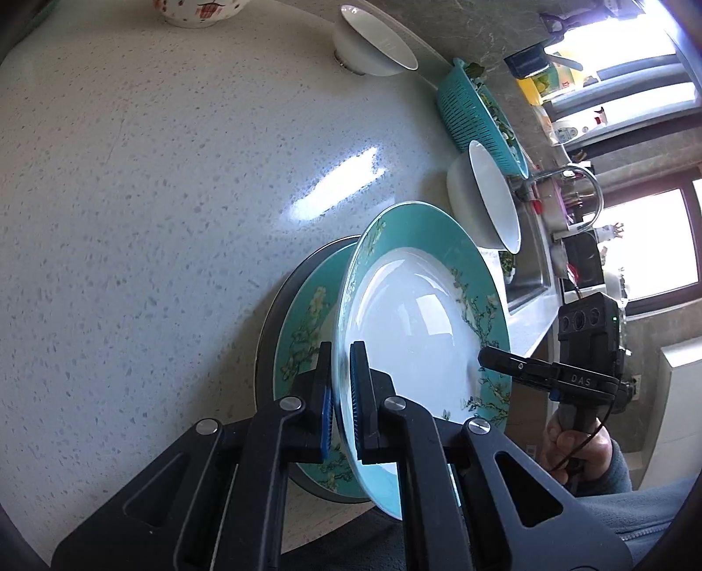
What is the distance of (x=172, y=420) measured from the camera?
0.116 m

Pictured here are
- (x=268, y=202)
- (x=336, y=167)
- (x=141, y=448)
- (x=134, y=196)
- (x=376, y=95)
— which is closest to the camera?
(x=141, y=448)

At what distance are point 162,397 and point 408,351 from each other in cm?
14.7

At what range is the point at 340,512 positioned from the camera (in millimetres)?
164

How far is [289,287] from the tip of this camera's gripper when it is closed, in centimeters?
5.3

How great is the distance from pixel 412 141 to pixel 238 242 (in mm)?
247

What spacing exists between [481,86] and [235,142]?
538 mm

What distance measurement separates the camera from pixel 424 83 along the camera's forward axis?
38.1cm

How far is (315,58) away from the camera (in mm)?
226

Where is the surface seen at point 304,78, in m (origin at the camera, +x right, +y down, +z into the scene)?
(-0.039, -0.203, 0.212)

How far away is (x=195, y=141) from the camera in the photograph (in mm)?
146

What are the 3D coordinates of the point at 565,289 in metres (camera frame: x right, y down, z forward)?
(1.104, 0.027, 1.023)

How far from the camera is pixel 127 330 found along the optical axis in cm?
11.0

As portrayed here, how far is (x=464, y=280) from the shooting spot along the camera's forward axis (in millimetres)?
193

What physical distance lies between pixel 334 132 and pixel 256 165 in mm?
90

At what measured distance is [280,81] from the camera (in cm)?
19.5

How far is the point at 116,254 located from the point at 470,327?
0.246 m

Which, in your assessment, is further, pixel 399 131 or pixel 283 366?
pixel 399 131

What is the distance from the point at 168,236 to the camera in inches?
5.21

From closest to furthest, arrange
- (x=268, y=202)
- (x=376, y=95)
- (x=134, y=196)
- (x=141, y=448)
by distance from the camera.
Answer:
(x=141, y=448), (x=134, y=196), (x=268, y=202), (x=376, y=95)

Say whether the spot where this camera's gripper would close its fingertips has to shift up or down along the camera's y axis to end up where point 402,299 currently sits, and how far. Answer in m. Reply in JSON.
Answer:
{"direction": "up", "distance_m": 0.025}

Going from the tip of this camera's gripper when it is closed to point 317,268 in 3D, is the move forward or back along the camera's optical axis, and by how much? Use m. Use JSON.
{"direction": "forward", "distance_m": 0.035}

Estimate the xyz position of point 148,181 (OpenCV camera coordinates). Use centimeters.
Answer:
(-11.8, -6.2, 12.6)

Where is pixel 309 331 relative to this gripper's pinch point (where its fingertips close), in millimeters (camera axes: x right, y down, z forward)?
(-19, -7, 26)

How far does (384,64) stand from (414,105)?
110mm

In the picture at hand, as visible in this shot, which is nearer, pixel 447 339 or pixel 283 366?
pixel 283 366
